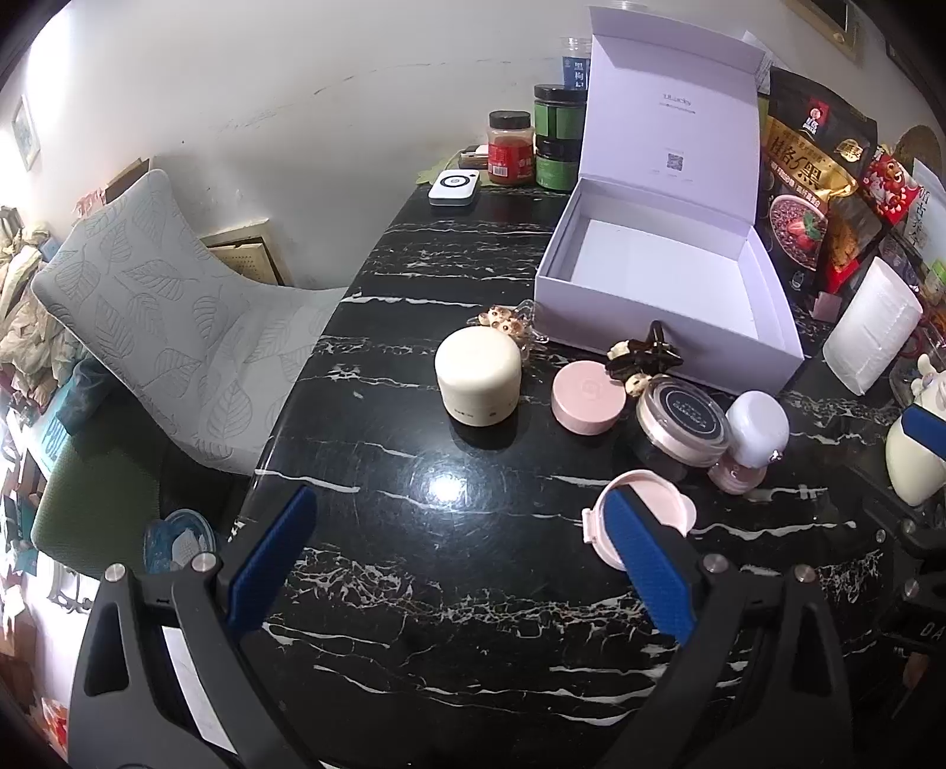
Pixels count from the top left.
[request] The cream cylinder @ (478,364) is the goal: which vertical direction on screen gets the black lid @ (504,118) there?
[reply] down
[request] Does the pink compact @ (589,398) lie farther from the camera than the black lid, or closer to it?
[reply] closer
[request] For the black lid to reach the pink compact, which vertical direction in the image does it need to move?
[reply] down
[request] Does the cream cylinder have a width smaller than 3.7 centimeters?
[reply] no
